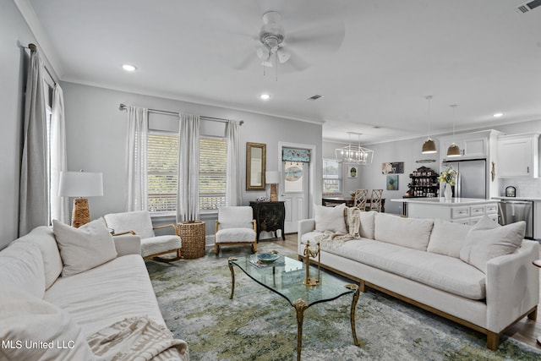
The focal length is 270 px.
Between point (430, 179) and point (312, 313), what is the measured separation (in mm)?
6868

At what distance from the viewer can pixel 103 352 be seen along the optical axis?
1167 millimetres

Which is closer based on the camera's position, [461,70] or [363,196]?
[461,70]

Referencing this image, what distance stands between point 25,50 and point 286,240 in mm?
4722

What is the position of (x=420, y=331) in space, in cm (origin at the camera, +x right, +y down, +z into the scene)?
(119, 120, 217)

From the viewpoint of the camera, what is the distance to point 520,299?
2.13 m

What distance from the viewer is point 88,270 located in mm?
2309

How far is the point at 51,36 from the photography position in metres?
2.83

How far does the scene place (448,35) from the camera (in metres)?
2.73

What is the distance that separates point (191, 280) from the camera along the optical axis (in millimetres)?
3291

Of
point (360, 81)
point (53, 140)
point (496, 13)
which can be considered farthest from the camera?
point (360, 81)

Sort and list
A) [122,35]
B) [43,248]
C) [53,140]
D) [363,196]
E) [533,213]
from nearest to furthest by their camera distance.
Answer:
[43,248]
[122,35]
[53,140]
[533,213]
[363,196]

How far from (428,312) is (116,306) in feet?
8.40

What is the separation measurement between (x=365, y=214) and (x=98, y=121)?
4.13 m

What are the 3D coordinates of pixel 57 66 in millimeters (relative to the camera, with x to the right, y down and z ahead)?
(-2690, -1444, 3471)

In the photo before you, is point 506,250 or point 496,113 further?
point 496,113

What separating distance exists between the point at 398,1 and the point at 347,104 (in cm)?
301

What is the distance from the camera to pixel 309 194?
647 cm

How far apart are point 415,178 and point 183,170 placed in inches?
265

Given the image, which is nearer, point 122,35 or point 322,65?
point 122,35

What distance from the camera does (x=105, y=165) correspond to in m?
4.20

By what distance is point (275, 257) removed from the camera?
8.73 ft

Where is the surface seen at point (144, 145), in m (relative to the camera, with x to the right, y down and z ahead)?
(-2.03, -0.56, 4.40)
